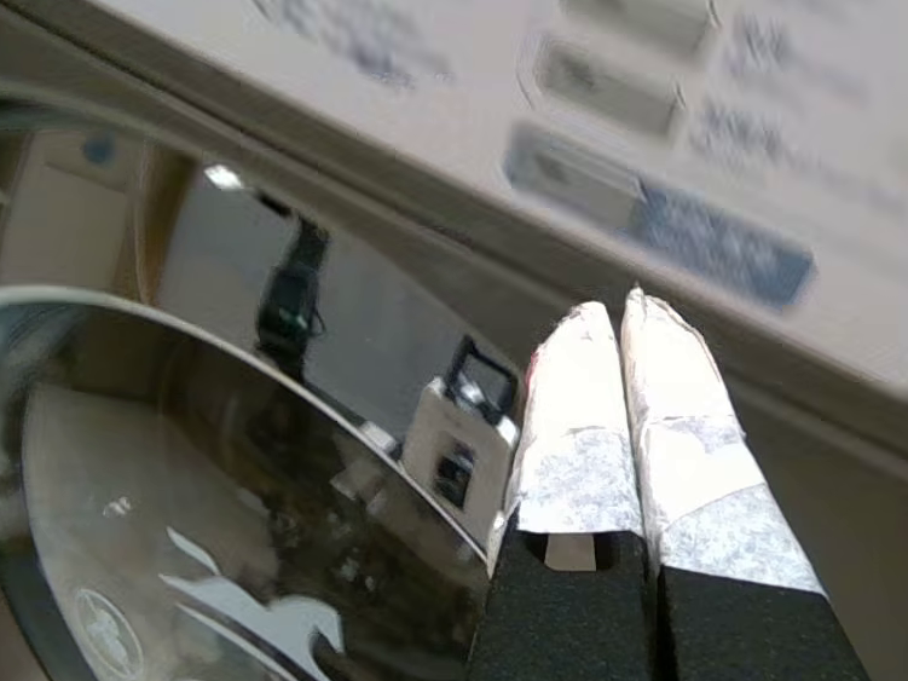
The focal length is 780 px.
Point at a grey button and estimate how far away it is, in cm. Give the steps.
Location: (638, 103)
Edge pixels: (538, 63), (674, 115)
Size in the image = √((674 - 538)² + (115 - 63)²) = 146 px
True size ≈ 3.0 cm
Distance = focal length × true size / size in the image = 780 × 3.0 / 146 = 16.0 cm
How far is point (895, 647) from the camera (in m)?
0.187
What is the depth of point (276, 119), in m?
0.193
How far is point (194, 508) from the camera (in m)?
0.320
